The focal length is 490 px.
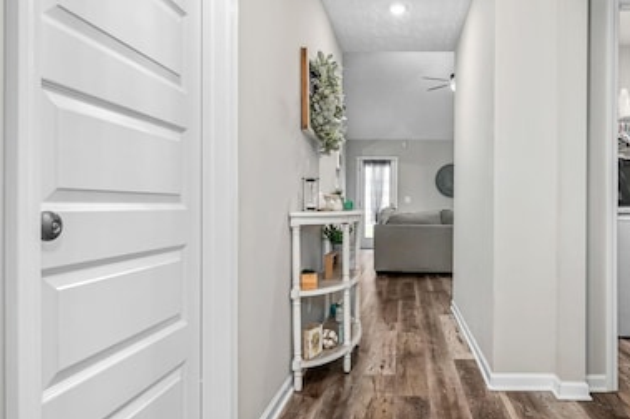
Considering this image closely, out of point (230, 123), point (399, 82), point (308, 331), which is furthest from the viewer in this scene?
point (399, 82)

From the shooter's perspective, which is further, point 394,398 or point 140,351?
point 394,398

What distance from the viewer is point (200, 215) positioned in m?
1.74

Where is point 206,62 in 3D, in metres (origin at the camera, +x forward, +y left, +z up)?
(1.75, 0.35, 0.50)

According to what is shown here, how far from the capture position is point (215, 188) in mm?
1747

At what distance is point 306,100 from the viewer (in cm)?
299

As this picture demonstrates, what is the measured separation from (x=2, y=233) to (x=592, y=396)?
2.68 metres

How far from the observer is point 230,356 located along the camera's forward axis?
176 centimetres

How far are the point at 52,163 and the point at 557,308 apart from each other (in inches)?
94.4

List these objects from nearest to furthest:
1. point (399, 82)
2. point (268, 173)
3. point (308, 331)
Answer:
point (268, 173), point (308, 331), point (399, 82)

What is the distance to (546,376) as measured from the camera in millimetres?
2524

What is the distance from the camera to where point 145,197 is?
142 cm

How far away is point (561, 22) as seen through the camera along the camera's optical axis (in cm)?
244

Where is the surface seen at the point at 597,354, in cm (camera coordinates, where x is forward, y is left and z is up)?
(250, -155, -80)

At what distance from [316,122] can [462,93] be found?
1.51 m

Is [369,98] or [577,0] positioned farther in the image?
[369,98]

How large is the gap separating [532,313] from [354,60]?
279 inches

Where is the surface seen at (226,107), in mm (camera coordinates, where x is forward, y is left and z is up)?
(1766, 292, 354)

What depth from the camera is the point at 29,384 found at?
0.95 m

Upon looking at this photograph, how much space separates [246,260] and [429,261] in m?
5.21

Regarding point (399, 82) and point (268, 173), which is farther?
point (399, 82)

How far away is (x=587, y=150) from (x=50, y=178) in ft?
7.96

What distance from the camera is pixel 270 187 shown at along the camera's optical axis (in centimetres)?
233
